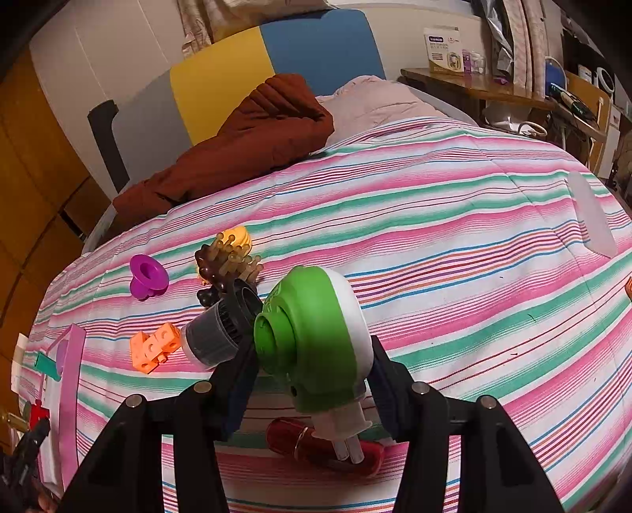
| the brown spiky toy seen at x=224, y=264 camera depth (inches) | 7 |
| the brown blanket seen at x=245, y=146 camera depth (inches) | 13 |
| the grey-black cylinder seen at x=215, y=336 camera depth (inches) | 6 |
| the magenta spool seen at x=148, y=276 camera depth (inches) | 10 |
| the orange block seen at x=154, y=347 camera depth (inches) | 7 |
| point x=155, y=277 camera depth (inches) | 10 |
